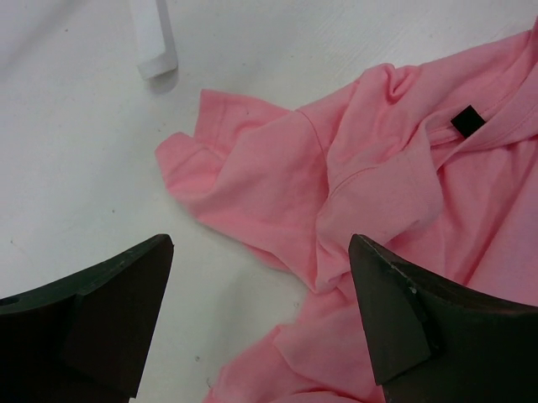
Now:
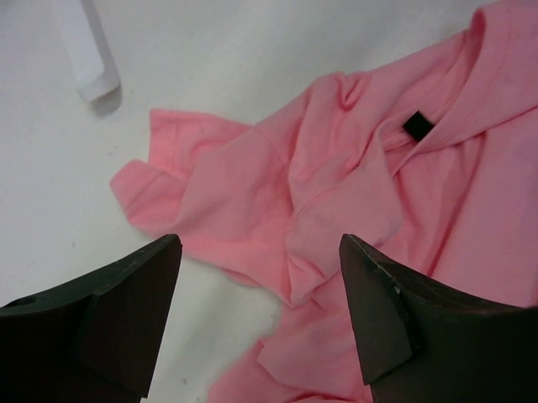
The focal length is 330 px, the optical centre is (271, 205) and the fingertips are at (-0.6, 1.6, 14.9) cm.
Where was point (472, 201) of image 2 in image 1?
[522, 204]
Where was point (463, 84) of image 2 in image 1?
[521, 83]
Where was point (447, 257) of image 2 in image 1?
[490, 260]
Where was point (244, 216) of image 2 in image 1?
[278, 196]
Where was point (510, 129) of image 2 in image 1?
out of view
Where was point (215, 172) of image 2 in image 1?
[255, 148]
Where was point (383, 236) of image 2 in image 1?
[421, 218]
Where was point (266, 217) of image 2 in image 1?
[300, 200]
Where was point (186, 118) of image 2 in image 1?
[233, 100]
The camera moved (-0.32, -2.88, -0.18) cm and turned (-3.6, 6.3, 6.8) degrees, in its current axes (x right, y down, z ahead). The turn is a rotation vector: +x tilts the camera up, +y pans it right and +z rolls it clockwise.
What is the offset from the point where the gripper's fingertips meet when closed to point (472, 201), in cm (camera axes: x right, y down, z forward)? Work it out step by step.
Match in image 1: (522, 204)
Lens distortion: small
Corrected for the turn = (522, 204) rotated by (3.6, -6.3, -6.8) degrees = (467, 158)
Disparity in y = 158 - 201 = -43 px
Pixels from centre = 158 - 205 = -47 px
Depth = (focal length × move down - pixels from centre × move ahead) / disparity = (330 × (-2.88) - (-47) × (-0.18)) / (-43) = (-950.4 - 8.46) / (-43) = -958.86 / (-43) = 22.3 cm
Right of the camera ≈ 13.8 cm
Down from the camera ≈ -0.3 cm
From the fingertips = (right, down, depth) - fingertips = (13.8, -0.3, 22.3) - (-0.6, 1.6, 14.9) = (14.4, -1.9, 7.4) cm
Would the fingertips close on that exact spot? no
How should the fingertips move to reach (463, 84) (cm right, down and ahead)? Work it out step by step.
Match in image 1: (521, 83)
Lens distortion: small
Corrected for the turn = (521, 83) rotated by (3.6, -6.3, -6.8) degrees = (458, 43)
Disparity in y = 43 - 84 = -41 px
Pixels from centre = 43 - 205 = -162 px
Depth = (focal length × move down - pixels from centre × move ahead) / disparity = (330 × (-2.88) - (-162) × (-0.18)) / (-41) = (-950.4 - 29.16) / (-41) = -979.56 / (-41) = 23.9 cm
Right of the camera ≈ 14.2 cm
Down from the camera ≈ -9.0 cm
From the fingertips = (right, down, depth) - fingertips = (14.2, -9.0, 23.9) - (-0.6, 1.6, 14.9) = (14.8, -10.6, 9.0) cm
Would the fingertips close on that exact spot? no
